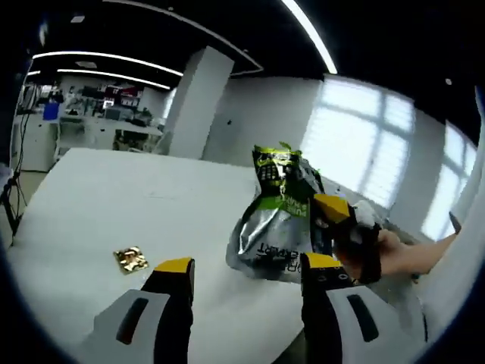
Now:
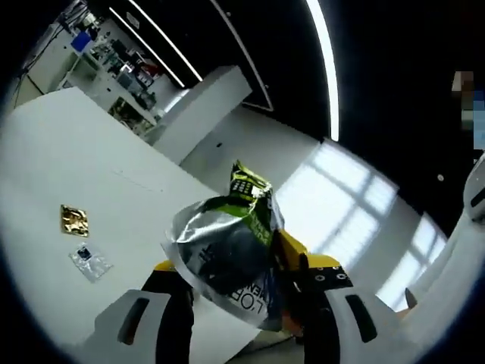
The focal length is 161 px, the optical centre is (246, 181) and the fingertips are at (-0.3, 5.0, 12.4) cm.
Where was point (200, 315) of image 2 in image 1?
[262, 295]
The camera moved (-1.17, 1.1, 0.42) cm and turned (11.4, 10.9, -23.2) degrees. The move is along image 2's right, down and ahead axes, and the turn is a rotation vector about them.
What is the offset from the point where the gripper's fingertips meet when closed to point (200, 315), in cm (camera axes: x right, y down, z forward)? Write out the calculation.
Match in image 1: (262, 295)
Lens distortion: too large to triangulate
Depth ≈ 23.6 cm
Right of the camera ≈ -9.4 cm
Down from the camera ≈ 27.7 cm
Offset = (right, down, depth) - fingertips = (-9.4, 27.7, 23.6) - (-0.3, 5.0, 12.4) = (-9.1, 22.7, 11.2) cm
Would the fingertips close on that exact spot? no
